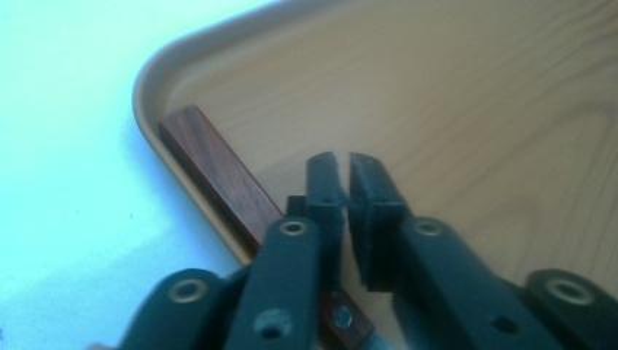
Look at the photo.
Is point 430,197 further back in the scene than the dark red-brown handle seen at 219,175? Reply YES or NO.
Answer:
YES
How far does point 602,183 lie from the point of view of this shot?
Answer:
I'd estimate 15.9 cm.
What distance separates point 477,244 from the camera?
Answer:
The camera is 12.9 cm from point 477,244.
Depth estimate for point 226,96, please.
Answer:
Estimated at 13.4 cm.
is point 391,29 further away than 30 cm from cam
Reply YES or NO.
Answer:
NO
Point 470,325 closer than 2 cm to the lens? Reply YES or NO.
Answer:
NO
